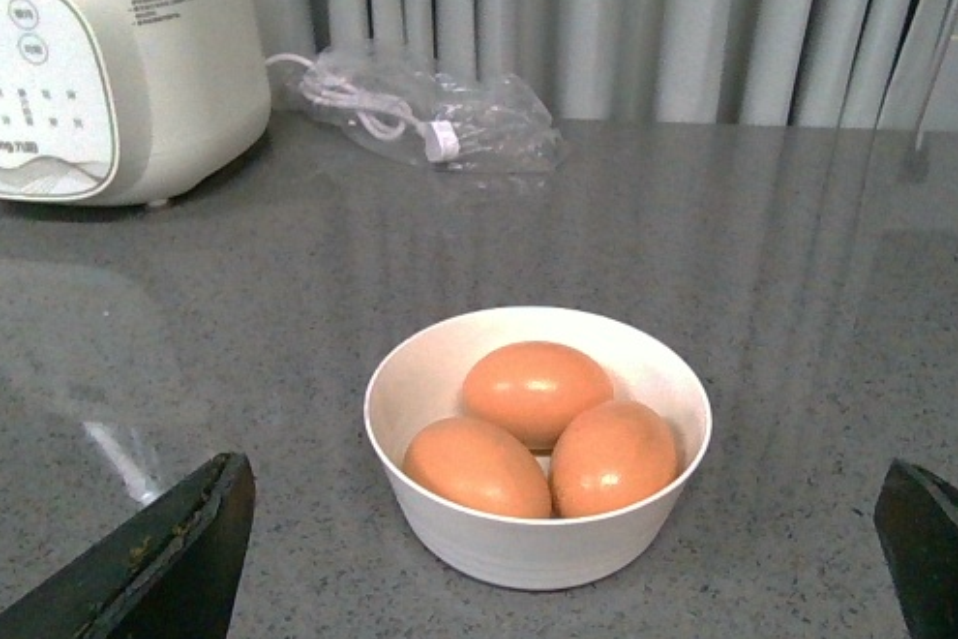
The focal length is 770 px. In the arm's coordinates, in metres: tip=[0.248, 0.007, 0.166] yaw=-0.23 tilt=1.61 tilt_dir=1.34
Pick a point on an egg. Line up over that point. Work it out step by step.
Egg: pixel (616, 456)
Going straight down, the gripper lands: below the picture
Offset right in the picture ≈ 0.030 m
Offset up in the picture ≈ 0.117 m
Picture right, in the arm's axes = (cos(yaw), sin(yaw)) = (cos(-0.23), sin(-0.23)) = (0.974, -0.228)
Picture up, in the arm's axes = (-sin(yaw), cos(yaw)) = (0.228, 0.974)
Move = offset right × picture right + offset up × picture up = 0.030 × (0.974, -0.228) + 0.117 × (0.228, 0.974) = (0.056, 0.107) m
New position = tip + move = (0.248, 0.007) + (0.056, 0.107) = (0.304, 0.114) m
Distance to move = √(0.056² + 0.107²) = 0.121 m
Lined up before moving (within 0.02 m)? 0.121 ≥ 0.02, so no
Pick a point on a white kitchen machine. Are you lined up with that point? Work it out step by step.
White kitchen machine: pixel (66, 47)
Going straight down, the gripper lands: below the picture
Offset right in the picture ≈ -0.244 m
Offset up in the picture ≈ 0.367 m
Picture right, in the arm's axes = (cos(yaw), sin(yaw)) = (cos(-0.23), sin(-0.23)) = (0.974, -0.228)
Picture up, in the arm's axes = (-sin(yaw), cos(yaw)) = (0.228, 0.974)
Move = offset right × picture right + offset up × picture up = -0.244 × (0.974, -0.228) + 0.367 × (0.228, 0.974) = (-0.154, 0.413) m
New position = tip + move = (0.248, 0.007) + (-0.154, 0.413) = (0.094, 0.420) m
Distance to move = √((-0.154)² + 0.413²) = 0.441 m
Lined up (within 0.02 m)? 0.441 ≥ 0.02, so no
